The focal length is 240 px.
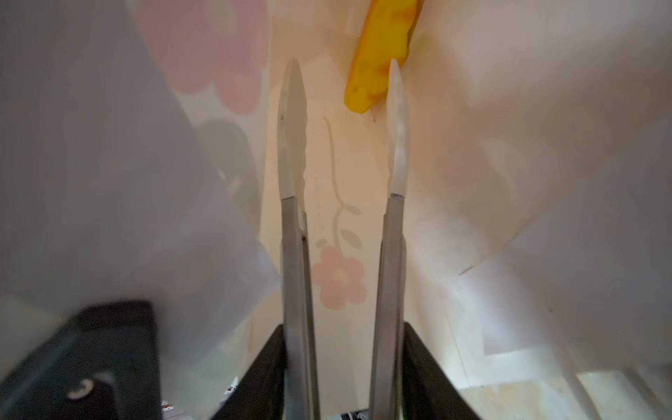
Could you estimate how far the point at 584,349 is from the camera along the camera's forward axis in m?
0.098

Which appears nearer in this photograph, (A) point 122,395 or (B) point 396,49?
(A) point 122,395

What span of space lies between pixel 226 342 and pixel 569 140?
16.1 cm

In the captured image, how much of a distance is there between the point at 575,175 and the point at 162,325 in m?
0.159

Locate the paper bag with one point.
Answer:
(509, 127)

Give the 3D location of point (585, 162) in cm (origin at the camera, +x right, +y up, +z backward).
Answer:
(9.9, 1.6, -9.4)

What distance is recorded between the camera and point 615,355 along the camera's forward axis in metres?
0.089

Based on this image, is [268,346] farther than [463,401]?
Yes

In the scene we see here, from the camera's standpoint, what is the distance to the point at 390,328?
0.258 ft

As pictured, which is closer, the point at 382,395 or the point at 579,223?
the point at 382,395

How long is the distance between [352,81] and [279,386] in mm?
221

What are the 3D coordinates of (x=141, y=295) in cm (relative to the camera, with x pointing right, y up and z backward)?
(-5.2, -2.2, -6.2)

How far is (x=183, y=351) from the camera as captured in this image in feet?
0.257

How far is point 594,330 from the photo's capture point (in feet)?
0.309

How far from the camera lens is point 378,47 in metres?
0.194

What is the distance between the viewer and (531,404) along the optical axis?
0.118m

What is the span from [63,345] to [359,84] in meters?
0.229

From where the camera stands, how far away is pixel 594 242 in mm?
93
